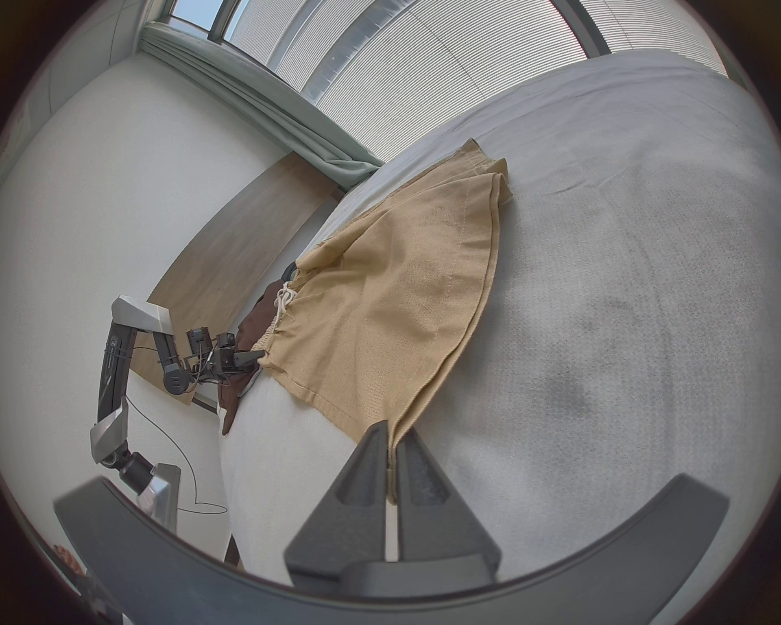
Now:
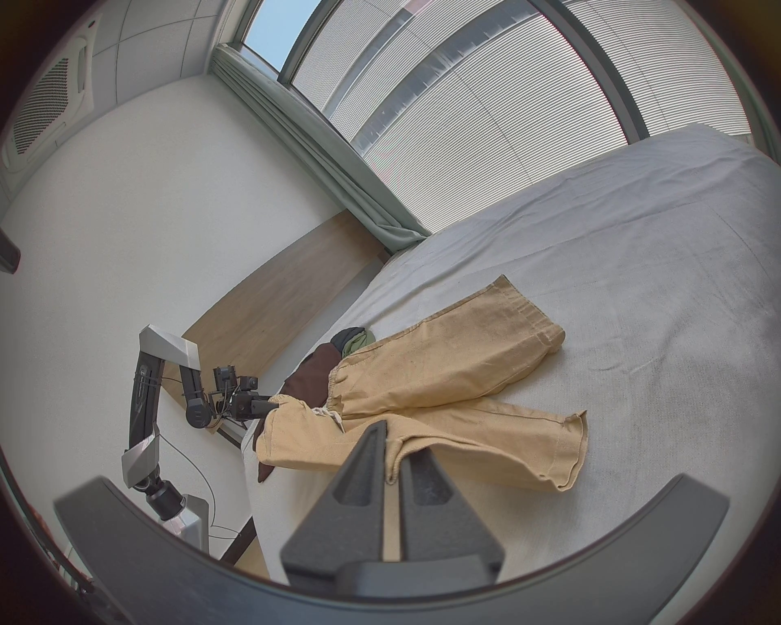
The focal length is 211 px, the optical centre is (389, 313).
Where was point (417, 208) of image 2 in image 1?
[367, 138]
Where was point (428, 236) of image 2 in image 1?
[381, 165]
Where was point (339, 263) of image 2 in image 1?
[290, 207]
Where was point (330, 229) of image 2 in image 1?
[276, 173]
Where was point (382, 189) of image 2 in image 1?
[327, 122]
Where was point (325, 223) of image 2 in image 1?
[270, 168]
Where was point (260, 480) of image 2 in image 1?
[224, 432]
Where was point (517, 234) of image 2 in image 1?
[464, 132]
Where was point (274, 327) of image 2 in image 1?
[230, 282]
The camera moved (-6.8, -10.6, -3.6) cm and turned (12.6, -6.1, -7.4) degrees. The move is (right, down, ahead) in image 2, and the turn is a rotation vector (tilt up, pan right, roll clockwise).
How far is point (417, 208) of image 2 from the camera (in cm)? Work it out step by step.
In image 1: (367, 138)
Lens distortion: too large to triangulate
Estimated depth ≈ 123.4 cm
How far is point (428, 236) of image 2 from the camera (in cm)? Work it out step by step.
In image 1: (381, 165)
Lens distortion: too large to triangulate
Estimated depth ≈ 127.4 cm
